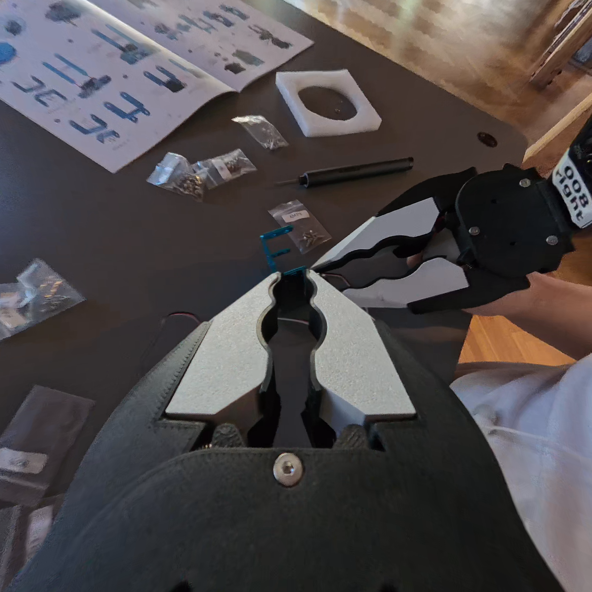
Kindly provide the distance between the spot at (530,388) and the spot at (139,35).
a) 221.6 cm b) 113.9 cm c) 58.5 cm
c) 58.5 cm
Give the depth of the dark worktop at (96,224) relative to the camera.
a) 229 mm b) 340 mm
a) 229 mm
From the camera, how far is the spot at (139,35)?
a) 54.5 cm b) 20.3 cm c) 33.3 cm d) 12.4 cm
c) 33.3 cm
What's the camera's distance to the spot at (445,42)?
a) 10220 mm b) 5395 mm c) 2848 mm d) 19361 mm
c) 2848 mm
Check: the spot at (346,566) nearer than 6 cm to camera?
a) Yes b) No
a) Yes
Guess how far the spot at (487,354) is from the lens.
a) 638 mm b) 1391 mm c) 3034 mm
b) 1391 mm
